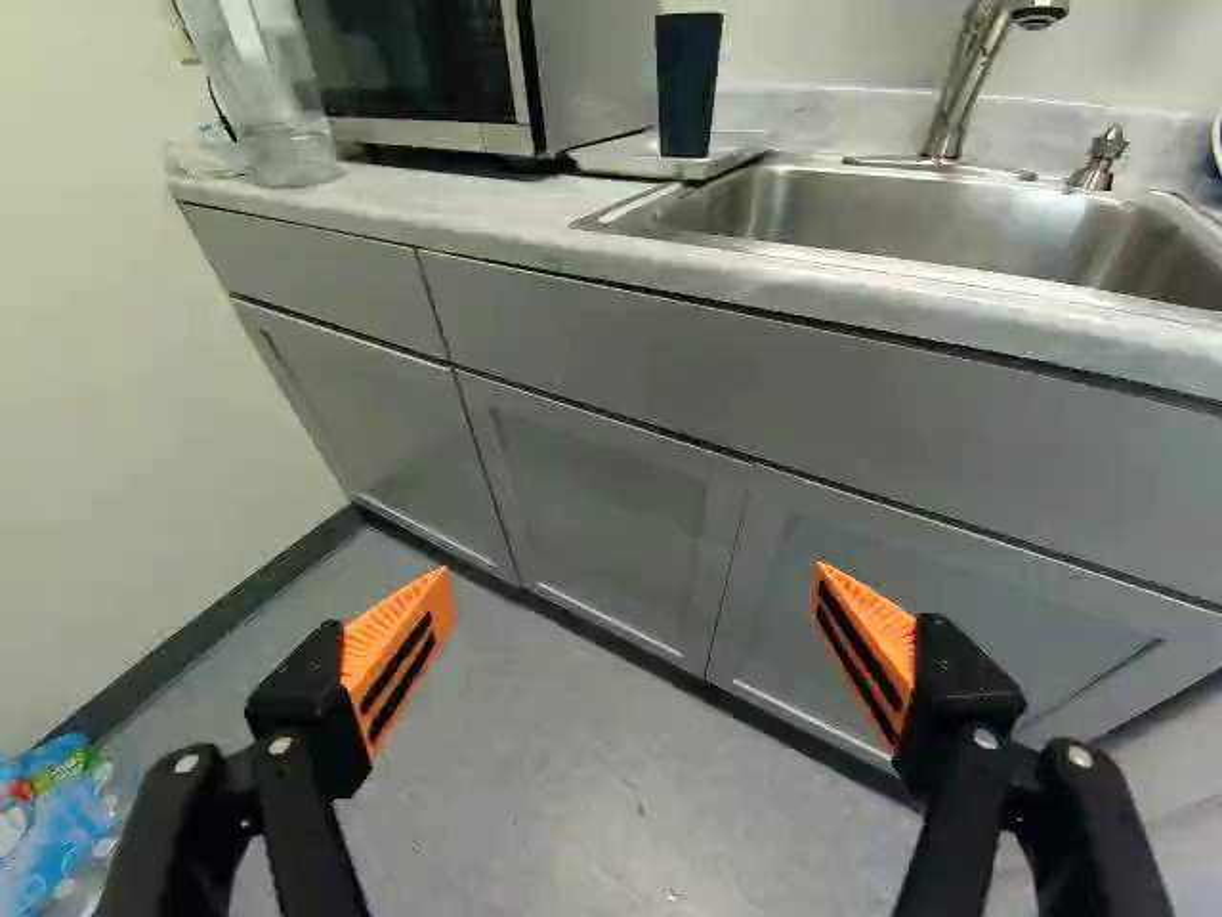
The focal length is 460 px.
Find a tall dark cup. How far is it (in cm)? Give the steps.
Location: (690, 37)
Edges: (657, 85), (715, 85)
Apparent size = 715 - 657 = 58 px
Physical size ≈ 7.9 cm
Depth = focal length * physical size / apparent size = 460 * 7.9 / 58 = 62.7 cm
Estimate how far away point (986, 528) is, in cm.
43.1
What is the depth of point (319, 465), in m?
1.243
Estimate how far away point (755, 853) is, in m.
0.801
